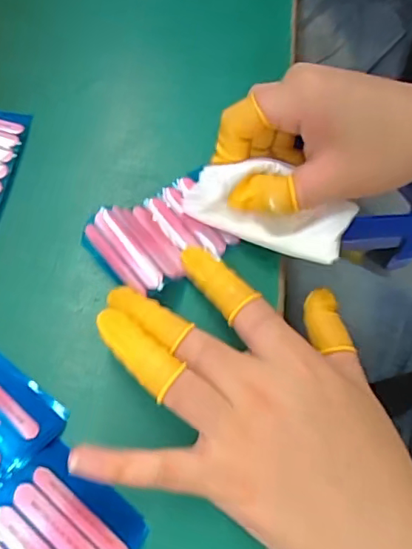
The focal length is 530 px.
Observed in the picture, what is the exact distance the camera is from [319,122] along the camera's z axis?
0.864 feet

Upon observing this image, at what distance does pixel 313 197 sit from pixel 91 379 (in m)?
0.146

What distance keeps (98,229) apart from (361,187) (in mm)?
136

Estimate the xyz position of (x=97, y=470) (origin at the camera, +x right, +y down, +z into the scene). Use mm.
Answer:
(-45, 79, 218)

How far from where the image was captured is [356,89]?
266 millimetres

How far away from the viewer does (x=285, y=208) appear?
0.272 metres

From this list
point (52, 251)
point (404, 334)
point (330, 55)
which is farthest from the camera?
point (330, 55)

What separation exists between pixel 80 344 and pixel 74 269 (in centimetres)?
4.3

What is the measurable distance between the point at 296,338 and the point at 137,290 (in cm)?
8.0

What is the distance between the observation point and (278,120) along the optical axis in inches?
10.57

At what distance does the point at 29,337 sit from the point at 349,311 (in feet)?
1.101

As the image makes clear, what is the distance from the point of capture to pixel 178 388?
23.6 cm

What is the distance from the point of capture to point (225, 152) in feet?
0.918

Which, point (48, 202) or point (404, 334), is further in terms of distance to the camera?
point (404, 334)

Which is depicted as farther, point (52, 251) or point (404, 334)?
point (404, 334)

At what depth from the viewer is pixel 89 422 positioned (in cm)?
26.4

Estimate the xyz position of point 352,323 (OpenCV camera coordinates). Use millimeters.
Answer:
(130, 42, 517)

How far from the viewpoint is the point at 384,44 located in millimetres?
584

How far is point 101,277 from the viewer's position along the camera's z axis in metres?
0.290

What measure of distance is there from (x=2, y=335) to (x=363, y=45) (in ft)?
1.644

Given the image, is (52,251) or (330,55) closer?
(52,251)

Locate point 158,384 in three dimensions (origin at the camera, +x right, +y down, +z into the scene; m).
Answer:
(-0.022, 0.047, 0.233)

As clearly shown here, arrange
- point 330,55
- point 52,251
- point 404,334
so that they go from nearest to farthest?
point 52,251
point 404,334
point 330,55
